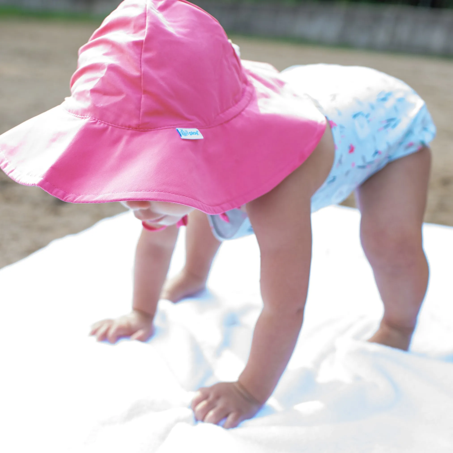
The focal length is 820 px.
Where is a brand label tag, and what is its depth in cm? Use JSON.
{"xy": [189, 133], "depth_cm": 72.6}
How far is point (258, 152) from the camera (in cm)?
76.7
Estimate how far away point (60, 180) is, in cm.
72.2
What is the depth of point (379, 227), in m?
0.91
